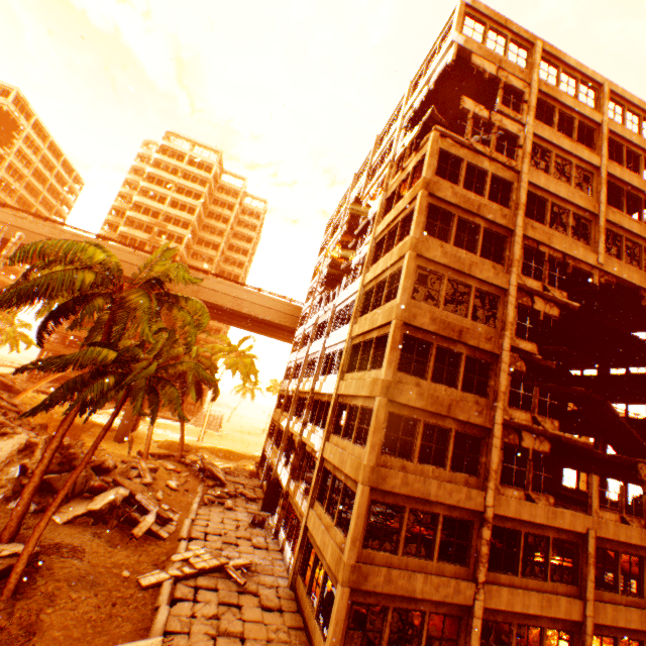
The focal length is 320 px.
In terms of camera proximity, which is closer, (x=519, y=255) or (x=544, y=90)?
(x=519, y=255)

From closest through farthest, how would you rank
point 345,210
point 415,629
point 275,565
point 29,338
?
1. point 415,629
2. point 275,565
3. point 345,210
4. point 29,338

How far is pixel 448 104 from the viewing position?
64.3 ft

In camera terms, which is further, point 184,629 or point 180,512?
point 180,512

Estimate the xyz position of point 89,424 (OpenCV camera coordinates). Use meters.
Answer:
(-26.18, 11.37, 36.19)

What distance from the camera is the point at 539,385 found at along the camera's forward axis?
18844 millimetres

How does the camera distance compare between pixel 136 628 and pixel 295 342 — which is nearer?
pixel 136 628

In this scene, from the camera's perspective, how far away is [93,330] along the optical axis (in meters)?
13.4

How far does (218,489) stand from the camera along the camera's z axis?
81.3 feet

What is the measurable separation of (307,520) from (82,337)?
4992 cm

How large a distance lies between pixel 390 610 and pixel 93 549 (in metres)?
11.7

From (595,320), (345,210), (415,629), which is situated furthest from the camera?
(345,210)

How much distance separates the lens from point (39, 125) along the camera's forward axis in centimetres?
5669

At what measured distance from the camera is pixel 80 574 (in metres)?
11.4

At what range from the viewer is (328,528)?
12.6 m

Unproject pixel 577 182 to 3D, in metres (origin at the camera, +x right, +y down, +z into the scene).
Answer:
(15.00, -8.29, 19.02)

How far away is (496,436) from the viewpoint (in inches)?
496

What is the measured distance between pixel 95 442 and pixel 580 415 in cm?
2781

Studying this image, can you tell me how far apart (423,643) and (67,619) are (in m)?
11.1

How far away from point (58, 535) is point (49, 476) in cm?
323

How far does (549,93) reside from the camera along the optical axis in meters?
17.5

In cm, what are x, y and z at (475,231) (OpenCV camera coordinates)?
(765, -457, 1616)

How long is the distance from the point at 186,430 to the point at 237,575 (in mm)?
36733
